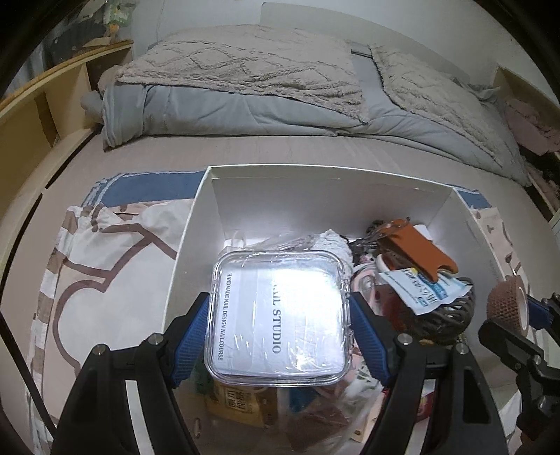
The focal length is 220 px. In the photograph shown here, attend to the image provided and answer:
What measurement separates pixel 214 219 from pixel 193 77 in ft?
1.42

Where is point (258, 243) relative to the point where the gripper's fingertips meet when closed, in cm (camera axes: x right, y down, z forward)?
(-2.2, -3.0, 12.2)

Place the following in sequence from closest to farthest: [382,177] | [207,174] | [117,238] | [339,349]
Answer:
1. [339,349]
2. [207,174]
3. [382,177]
4. [117,238]

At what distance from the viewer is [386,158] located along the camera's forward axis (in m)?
0.48

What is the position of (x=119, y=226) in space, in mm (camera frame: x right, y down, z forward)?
(-223, -19, 243)

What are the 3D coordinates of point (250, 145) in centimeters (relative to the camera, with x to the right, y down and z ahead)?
(-6.1, -21.4, 45.2)

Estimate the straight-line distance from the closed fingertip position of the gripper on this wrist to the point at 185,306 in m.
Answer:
0.07

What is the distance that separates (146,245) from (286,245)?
189mm

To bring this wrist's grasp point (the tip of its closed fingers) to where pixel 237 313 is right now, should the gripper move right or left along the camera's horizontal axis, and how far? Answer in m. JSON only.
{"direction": "left", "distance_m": 0.021}

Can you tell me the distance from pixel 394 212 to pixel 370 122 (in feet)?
1.32

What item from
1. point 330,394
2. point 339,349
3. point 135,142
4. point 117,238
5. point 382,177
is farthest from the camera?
point 135,142

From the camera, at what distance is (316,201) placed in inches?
9.14

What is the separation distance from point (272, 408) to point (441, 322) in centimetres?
15.6

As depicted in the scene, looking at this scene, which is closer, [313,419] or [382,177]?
[313,419]

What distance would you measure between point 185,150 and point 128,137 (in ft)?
0.64

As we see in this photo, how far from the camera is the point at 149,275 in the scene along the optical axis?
0.23 meters

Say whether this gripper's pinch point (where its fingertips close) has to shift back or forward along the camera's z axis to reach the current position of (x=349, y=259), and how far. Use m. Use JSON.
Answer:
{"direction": "forward", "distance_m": 0.077}

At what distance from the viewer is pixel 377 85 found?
53.8 centimetres

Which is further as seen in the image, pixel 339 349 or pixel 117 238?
pixel 117 238

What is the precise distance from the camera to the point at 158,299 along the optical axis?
0.22 metres

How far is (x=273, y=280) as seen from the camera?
4.60 inches

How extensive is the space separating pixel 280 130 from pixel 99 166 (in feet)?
1.52

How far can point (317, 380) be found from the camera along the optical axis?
0.291 ft

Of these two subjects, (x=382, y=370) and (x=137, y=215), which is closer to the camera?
(x=382, y=370)

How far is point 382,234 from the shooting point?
225 mm

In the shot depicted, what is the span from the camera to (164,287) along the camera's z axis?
0.23m

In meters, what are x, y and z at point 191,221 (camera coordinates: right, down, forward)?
(-0.066, -0.014, 0.155)
